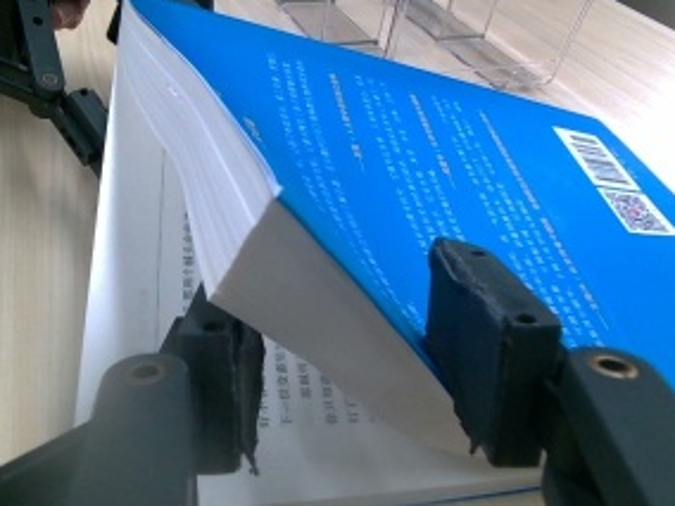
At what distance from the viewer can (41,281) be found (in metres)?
0.188

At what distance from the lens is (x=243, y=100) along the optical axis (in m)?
0.176

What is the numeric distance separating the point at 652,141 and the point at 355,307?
13.25 inches

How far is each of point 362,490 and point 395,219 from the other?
83 mm

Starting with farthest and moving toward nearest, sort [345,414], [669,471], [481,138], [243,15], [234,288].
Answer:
[243,15] > [481,138] > [345,414] > [234,288] > [669,471]

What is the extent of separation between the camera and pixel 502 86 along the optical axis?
1.197 feet

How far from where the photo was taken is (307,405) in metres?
0.150

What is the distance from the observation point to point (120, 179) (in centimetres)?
16.7

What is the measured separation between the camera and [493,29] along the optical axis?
1.441 ft

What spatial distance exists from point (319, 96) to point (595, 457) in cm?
16.0

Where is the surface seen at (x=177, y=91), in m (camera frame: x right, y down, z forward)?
(-0.036, -0.037, 0.115)

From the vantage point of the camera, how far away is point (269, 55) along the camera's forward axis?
0.647 ft

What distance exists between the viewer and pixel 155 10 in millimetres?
183

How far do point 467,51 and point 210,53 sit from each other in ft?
0.891

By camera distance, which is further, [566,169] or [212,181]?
[566,169]

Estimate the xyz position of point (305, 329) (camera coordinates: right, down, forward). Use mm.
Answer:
(-6, 13, 88)

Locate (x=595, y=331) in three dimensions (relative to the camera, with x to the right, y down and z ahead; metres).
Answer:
(0.085, 0.026, 0.176)

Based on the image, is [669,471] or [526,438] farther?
[526,438]

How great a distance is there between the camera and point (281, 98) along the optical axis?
185 millimetres

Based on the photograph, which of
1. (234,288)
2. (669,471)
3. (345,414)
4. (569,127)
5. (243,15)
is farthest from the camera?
(243,15)

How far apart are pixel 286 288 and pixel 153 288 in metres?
0.084

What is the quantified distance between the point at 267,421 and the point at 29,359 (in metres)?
0.088

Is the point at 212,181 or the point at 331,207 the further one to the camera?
the point at 331,207
